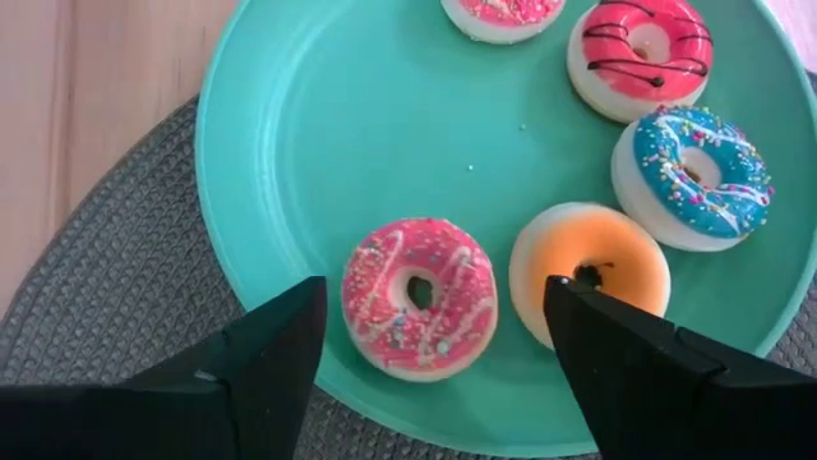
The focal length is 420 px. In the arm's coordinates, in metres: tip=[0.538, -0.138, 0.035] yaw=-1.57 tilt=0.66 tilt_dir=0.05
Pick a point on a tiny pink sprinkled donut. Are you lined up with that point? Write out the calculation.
Tiny pink sprinkled donut: pixel (420, 297)
Where the gripper would land, going straight down: (444, 303)
Gap right in the picture ≈ -0.006 m
Gap up in the picture ≈ 0.003 m
Picture right, in the arm's axes = (cos(yaw), sin(yaw)) = (cos(-1.57), sin(-1.57)) = (0.001, -1.000)
Picture up, in the arm's axes = (-sin(yaw), cos(yaw)) = (1.000, 0.001)
Move = gap right * picture right + gap up * picture up = -0.006 * (0.001, -1.000) + 0.003 * (1.000, 0.001) = (0.003, 0.006) m
Goal = tip + move = (0.538, -0.138) + (0.003, 0.006) = (0.541, -0.132) m
Length of the move = sqrt(0.003^2 + 0.006^2) = 0.007 m
Lined up (within 0.02 m)? 0.007 < 0.02, so yes
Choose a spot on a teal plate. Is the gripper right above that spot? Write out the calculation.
Teal plate: pixel (295, 153)
Where the gripper would land, going straight down: (444, 303)
Gap right in the picture ≈ -0.052 m
Gap up in the picture ≈ 0.056 m
Picture right, in the arm's axes = (cos(yaw), sin(yaw)) = (cos(-1.57), sin(-1.57)) = (0.001, -1.000)
Picture up, in the arm's axes = (-sin(yaw), cos(yaw)) = (1.000, 0.001)
Move = gap right * picture right + gap up * picture up = -0.052 * (0.001, -1.000) + 0.056 * (1.000, 0.001) = (0.056, 0.052) m
Goal = tip + move = (0.538, -0.138) + (0.056, 0.052) = (0.594, -0.086) m
Length of the move = sqrt(0.056^2 + 0.052^2) = 0.076 m
Lined up (within 0.02 m)? 0.076 >= 0.02, so no
